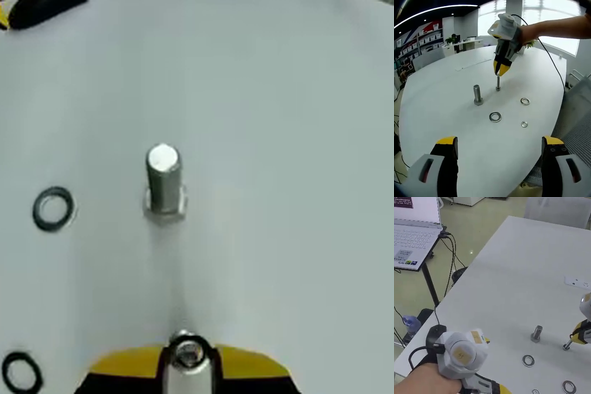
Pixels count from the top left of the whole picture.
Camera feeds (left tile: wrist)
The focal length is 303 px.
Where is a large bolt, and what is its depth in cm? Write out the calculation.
Location: (164, 181)
Opposite edges: (149, 181), (183, 180)
Size in pixels = √((183 − 149)² + (181 − 180)²) = 34 px
True size ≈ 1.8 cm
Distance from the camera = focal length × true size / size in pixels = 303 × 1.8 / 34 = 16.0 cm
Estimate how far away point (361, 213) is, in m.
0.21
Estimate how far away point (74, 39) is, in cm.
27.1
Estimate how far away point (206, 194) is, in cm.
21.4
